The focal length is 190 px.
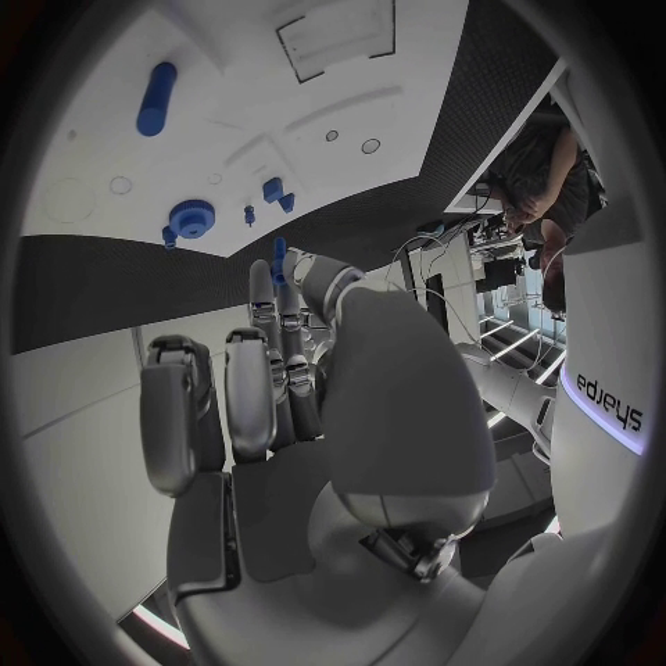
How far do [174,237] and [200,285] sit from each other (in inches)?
12.82

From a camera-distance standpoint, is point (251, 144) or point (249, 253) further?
point (249, 253)

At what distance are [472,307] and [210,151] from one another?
163.2 centimetres

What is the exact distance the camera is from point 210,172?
5.67 inches

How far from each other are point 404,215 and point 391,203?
10.9cm

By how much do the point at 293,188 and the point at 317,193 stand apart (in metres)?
0.046

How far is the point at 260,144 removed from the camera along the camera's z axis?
13.8cm

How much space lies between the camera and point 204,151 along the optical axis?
0.118m

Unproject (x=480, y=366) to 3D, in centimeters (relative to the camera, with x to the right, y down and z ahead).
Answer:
(34.9, 6.7, 34.6)

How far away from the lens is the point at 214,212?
202 millimetres

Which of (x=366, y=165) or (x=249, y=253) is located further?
(x=249, y=253)

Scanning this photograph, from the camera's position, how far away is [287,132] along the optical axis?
135mm

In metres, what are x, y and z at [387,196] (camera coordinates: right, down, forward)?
(0.113, -0.210, 0.318)

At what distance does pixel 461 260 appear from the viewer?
1.174 m

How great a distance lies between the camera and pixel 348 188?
258 mm

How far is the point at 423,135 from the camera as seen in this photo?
0.536 feet

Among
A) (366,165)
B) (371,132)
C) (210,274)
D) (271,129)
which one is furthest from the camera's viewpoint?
(210,274)

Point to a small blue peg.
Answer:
(278, 258)
